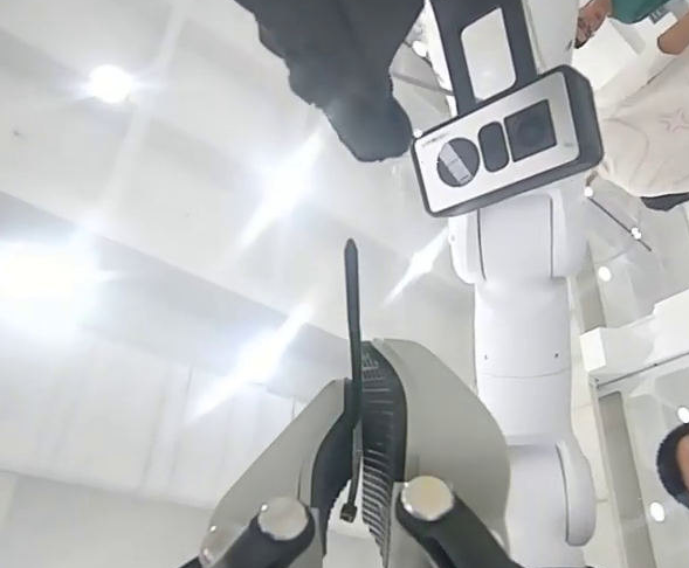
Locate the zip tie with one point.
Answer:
(355, 324)

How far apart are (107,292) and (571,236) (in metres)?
5.474

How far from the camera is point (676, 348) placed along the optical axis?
21.019 ft

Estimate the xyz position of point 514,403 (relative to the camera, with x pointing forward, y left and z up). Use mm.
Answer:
(471, -159, -116)

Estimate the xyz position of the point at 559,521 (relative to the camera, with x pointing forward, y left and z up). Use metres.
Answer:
(0.467, -0.210, -0.234)

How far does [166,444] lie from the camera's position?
16.293 feet

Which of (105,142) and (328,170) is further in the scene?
(328,170)

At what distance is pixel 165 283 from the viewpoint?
553.8 cm

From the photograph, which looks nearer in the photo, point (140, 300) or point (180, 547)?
point (180, 547)

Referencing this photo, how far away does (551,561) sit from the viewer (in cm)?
45.4

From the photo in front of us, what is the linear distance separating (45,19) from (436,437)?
6.847 m

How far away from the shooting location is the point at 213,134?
606.7 centimetres

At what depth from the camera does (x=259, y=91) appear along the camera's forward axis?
6.540m

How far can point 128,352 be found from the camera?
513.3 centimetres

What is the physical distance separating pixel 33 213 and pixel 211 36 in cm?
284.5

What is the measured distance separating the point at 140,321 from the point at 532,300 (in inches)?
211.67

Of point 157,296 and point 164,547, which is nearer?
point 164,547

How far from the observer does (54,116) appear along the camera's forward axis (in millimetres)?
5527
